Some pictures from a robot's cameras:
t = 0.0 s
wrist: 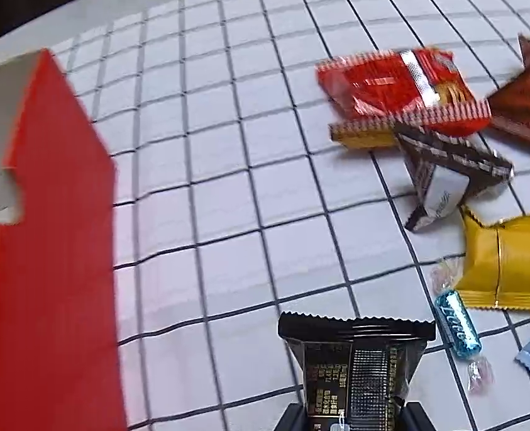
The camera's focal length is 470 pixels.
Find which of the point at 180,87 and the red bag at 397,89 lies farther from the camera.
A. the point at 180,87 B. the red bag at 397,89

A.

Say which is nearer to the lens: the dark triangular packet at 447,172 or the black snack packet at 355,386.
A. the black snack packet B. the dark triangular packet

A.

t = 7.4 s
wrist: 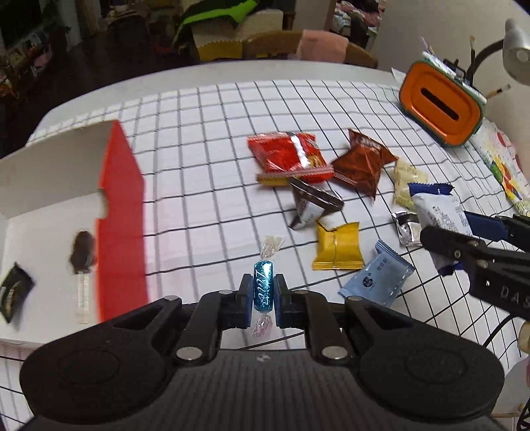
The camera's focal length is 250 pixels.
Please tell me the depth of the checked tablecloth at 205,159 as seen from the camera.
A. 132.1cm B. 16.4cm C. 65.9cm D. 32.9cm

D.

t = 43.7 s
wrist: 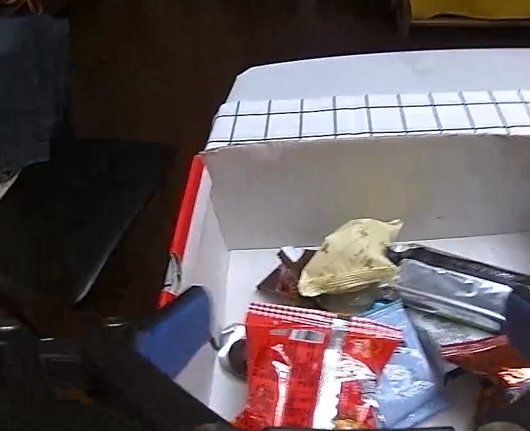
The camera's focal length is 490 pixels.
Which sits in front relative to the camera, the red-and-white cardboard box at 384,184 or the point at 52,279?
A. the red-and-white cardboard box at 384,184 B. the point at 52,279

A.

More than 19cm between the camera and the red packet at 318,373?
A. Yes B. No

A.

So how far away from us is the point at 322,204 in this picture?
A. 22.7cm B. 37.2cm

B.

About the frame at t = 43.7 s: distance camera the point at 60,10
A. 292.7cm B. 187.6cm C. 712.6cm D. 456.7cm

A.

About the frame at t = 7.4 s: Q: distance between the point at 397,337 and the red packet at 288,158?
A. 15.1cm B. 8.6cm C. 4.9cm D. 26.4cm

D.

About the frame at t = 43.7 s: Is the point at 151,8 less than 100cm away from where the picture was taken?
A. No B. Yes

A.

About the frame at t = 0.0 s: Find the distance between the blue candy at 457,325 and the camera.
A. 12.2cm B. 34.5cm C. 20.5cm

C.

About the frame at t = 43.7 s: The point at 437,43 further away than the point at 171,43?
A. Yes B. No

B.

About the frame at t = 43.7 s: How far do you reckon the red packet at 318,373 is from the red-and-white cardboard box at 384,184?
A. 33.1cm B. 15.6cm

B.

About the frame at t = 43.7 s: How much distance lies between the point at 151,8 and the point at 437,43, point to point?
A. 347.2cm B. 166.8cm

B.

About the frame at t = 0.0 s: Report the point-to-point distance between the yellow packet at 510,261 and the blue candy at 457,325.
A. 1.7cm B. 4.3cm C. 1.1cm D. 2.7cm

B.

